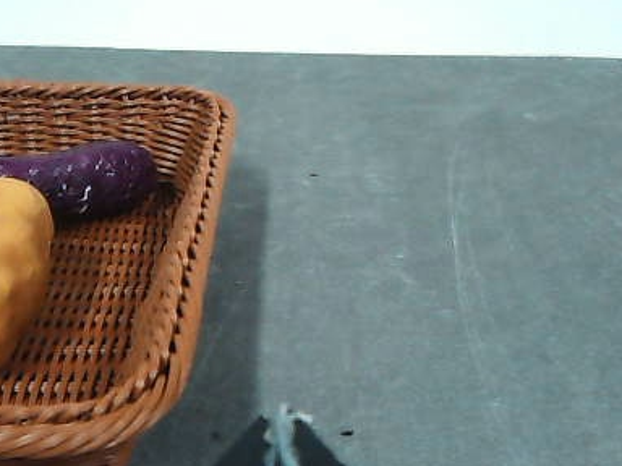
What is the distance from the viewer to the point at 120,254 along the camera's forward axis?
1.225 feet

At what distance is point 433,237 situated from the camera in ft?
1.426

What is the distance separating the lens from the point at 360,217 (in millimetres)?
450

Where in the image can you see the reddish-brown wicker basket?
(146,342)

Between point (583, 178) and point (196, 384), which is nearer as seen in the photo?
point (196, 384)

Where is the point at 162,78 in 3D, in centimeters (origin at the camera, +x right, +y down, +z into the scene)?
(-13.1, -13.6, 65.5)

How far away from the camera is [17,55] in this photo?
26.88 inches

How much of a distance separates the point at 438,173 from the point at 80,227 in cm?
24.6

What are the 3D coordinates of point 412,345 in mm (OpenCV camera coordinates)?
(48, 53, 343)

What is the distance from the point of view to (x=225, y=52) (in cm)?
73.4

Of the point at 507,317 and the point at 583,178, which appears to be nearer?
the point at 507,317

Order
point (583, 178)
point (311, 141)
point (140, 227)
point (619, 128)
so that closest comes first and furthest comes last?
point (140, 227)
point (583, 178)
point (311, 141)
point (619, 128)

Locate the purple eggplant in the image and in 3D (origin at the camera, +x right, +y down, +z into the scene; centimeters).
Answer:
[99, 178], at (-10.9, -2.8, 37.5)

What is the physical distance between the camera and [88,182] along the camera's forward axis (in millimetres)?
371

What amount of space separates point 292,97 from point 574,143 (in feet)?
0.750

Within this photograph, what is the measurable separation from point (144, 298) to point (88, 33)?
453 millimetres

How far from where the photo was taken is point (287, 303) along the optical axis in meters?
0.367

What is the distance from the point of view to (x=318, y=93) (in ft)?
2.110
